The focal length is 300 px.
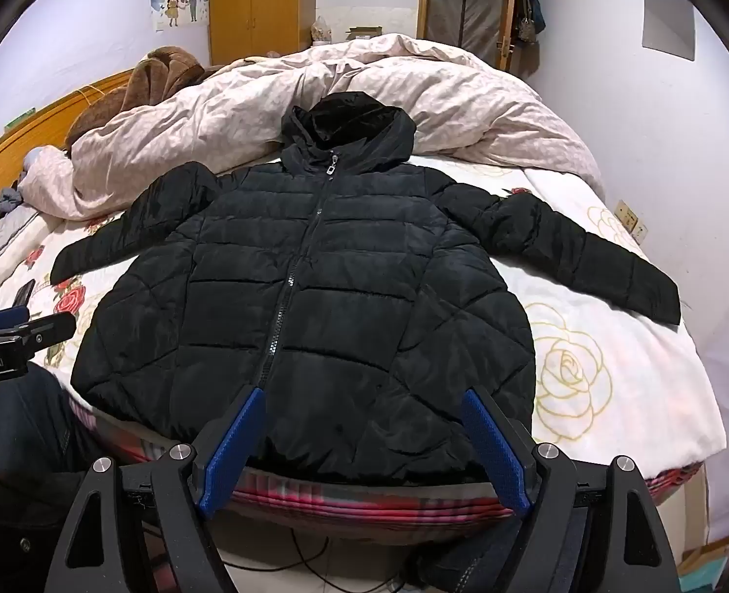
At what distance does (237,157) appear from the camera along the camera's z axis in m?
0.62

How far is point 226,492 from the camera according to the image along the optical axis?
6.6 cm

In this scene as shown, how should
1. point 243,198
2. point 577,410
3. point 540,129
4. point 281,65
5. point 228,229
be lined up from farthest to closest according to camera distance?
1. point 281,65
2. point 540,129
3. point 243,198
4. point 228,229
5. point 577,410

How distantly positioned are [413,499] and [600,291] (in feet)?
1.22

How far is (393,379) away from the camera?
260 millimetres

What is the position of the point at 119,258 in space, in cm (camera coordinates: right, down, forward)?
(-44.5, -7.6, 41.2)

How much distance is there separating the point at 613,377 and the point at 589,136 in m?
1.84

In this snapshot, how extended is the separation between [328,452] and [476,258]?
0.28m

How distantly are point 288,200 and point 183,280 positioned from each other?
218 mm

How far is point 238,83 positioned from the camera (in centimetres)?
57.9

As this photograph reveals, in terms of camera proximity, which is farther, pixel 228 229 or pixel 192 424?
pixel 228 229

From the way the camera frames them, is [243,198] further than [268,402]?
Yes

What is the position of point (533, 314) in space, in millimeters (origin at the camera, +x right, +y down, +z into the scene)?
(213, 20, 337)

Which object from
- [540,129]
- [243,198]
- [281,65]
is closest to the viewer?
[243,198]

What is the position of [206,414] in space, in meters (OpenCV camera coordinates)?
(-0.141, 0.103, 0.227)

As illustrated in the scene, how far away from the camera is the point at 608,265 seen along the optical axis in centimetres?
34.2

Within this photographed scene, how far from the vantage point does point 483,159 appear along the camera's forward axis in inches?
25.75

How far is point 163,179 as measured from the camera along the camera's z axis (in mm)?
450

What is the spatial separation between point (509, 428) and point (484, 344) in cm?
17.8

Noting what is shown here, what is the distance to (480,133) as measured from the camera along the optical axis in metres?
0.62

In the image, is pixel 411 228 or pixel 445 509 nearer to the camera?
pixel 445 509

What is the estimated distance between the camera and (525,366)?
223mm

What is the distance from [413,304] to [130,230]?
0.50 meters
